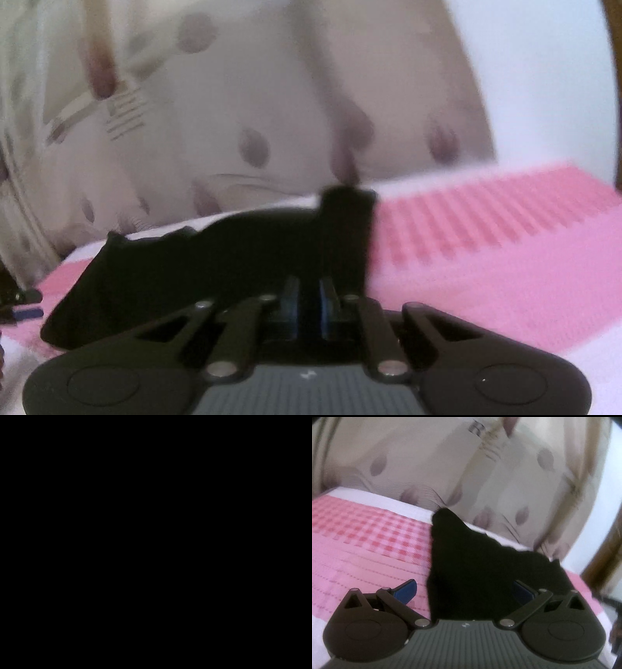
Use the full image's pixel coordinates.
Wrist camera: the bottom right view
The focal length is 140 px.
The beige curtain @ 447,465 vs the pink bedspread @ 360,540: is the first one nearer the camera?
no
Pixel 432,477 closer than pixel 353,597?
no
Camera-to-pixel 375,577 range? Give it in centimeters.
16.7 centimetres
Can you tell how far pixel 442,470 is from the camera? Give it in centimeters.
36.2 centimetres
between pixel 583,515 and pixel 412,516 which is further from camera
pixel 583,515
How much distance separates the camera from pixel 466,633? Give it in centimeters.
5.6 centimetres
Any idea how far the pink bedspread @ 360,540 is from the beige curtain @ 447,465? Give it in centimeters.
29.6 centimetres
